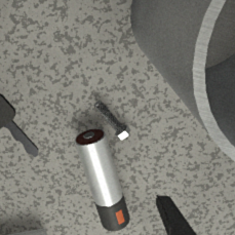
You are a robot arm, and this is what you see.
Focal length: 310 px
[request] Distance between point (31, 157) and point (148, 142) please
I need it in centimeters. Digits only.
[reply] 8.2
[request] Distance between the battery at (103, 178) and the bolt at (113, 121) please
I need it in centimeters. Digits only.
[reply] 3.7
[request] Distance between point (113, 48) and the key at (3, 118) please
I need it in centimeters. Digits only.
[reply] 8.5
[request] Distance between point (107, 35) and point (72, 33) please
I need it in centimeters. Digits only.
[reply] 2.1
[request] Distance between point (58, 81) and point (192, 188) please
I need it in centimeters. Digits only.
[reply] 12.5
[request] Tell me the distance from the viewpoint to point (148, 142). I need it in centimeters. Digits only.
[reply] 21.9
